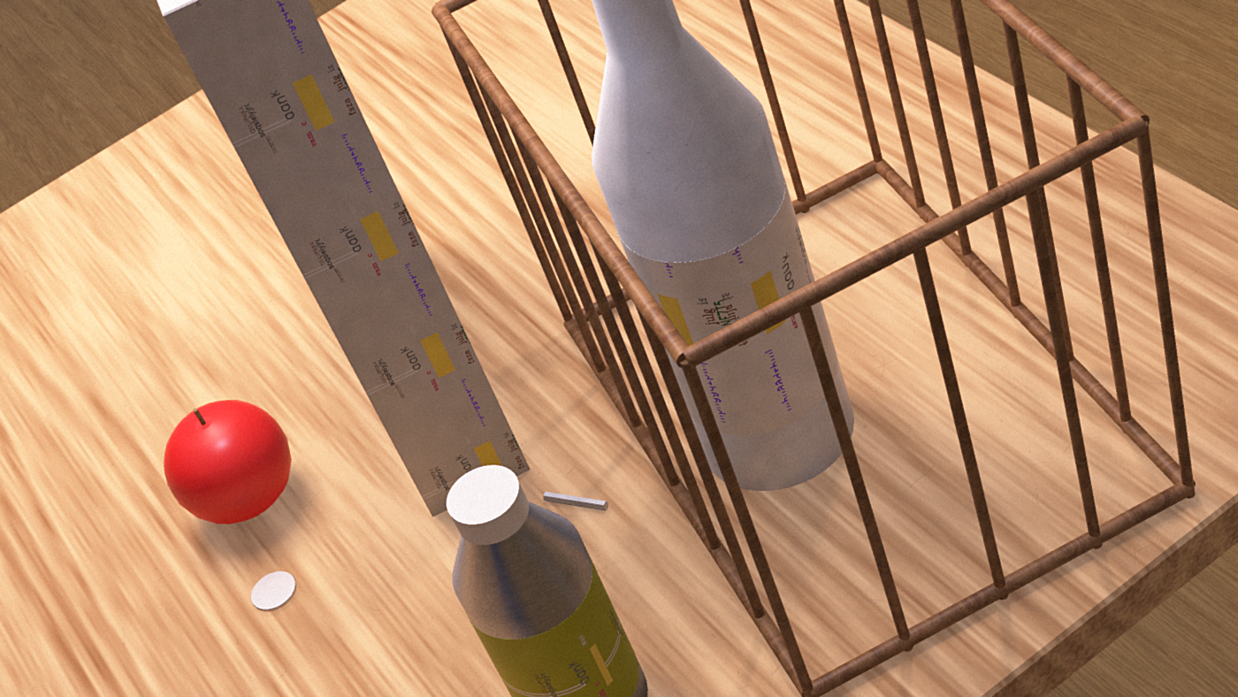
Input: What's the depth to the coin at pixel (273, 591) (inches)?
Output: The depth is 38.2 in.
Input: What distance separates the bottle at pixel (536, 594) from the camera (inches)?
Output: 30.9 in, roughly.
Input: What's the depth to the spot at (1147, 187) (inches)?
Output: The spot at (1147, 187) sits about 29.0 in away.
